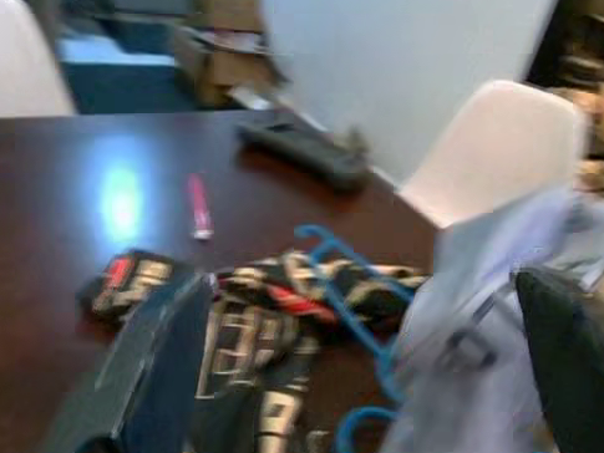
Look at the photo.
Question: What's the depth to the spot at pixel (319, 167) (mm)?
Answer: Close to 732 millimetres.

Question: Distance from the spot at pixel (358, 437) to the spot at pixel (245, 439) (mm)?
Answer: ~98 millimetres

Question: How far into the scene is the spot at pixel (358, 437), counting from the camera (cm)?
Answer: About 38.7 centimetres.

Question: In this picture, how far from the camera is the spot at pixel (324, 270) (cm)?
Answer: 48.5 centimetres or so.

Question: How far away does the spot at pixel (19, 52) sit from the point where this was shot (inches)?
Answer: Roughly 42.4 inches from the viewpoint.

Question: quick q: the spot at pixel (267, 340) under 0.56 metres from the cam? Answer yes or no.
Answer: Yes.

